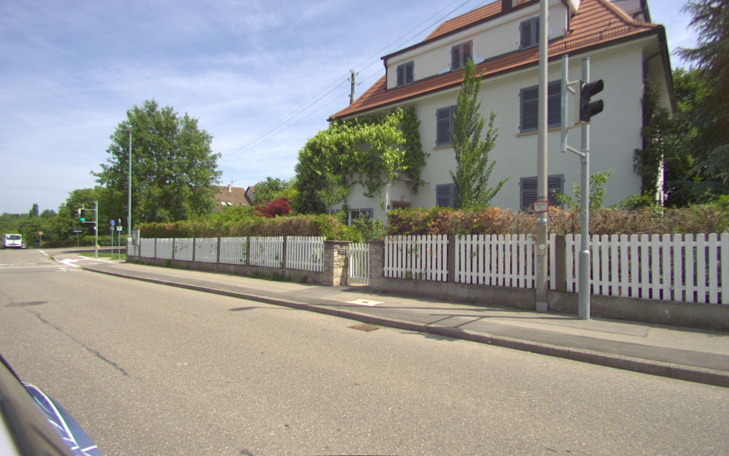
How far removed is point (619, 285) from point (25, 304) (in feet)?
40.7

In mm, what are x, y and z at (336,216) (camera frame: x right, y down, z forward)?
(-804, -338, 13516)

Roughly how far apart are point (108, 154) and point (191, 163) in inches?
311

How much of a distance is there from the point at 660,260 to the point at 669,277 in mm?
258

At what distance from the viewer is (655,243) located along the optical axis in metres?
5.92

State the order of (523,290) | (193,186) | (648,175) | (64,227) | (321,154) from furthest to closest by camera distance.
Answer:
(64,227) > (193,186) > (321,154) > (648,175) > (523,290)

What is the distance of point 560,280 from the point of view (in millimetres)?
6805

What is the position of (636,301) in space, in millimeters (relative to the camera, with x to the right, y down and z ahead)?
(4412, 1156, 6012)

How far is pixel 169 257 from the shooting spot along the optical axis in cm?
1863

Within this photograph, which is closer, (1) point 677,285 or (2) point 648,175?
(1) point 677,285

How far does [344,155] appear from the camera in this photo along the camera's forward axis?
61.4 feet

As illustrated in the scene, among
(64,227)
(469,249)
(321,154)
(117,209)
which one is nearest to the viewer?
(469,249)

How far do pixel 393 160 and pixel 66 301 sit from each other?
1070 cm

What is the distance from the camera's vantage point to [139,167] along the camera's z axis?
37.8 m

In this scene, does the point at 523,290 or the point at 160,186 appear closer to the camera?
the point at 523,290

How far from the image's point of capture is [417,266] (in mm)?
8879

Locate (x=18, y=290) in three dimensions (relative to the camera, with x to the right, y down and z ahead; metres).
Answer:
(-10.55, 1.91, 11.73)

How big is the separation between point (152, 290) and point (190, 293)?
62.3 inches

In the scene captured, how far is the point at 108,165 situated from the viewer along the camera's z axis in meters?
38.5

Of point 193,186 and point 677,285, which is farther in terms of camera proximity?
point 193,186

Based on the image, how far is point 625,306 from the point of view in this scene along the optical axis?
6111 mm

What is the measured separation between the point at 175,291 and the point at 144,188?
29.2 meters

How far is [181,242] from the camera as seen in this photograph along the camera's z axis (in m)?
18.0
